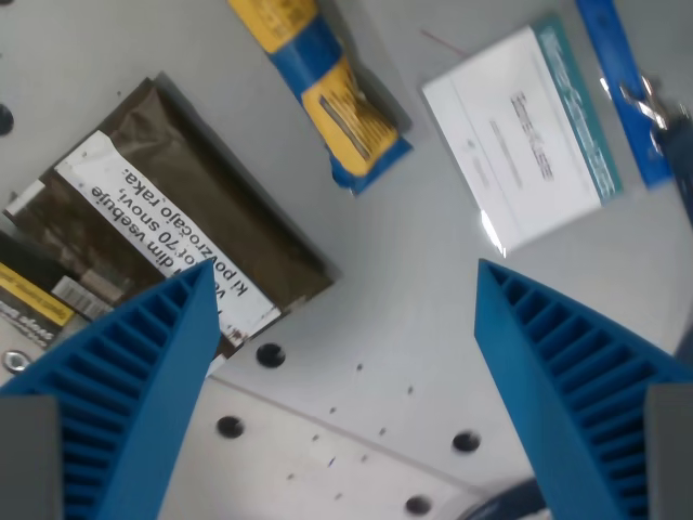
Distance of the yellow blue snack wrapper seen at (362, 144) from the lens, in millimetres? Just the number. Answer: 316
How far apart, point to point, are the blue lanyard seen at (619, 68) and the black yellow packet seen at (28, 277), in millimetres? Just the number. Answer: 324
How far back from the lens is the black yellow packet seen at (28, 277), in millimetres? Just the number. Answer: 354
